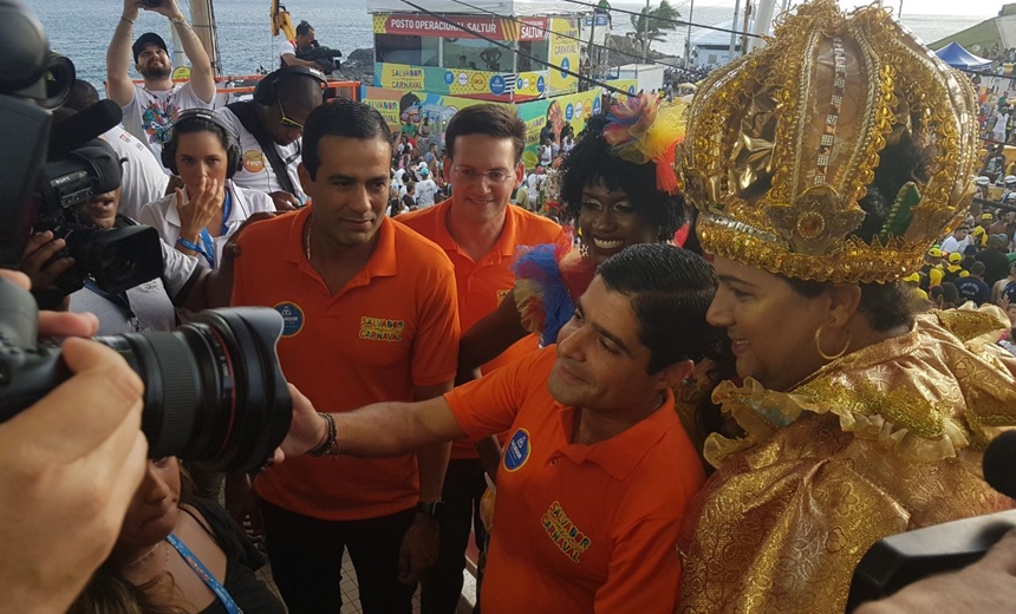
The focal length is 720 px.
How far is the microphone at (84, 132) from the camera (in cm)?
145.8
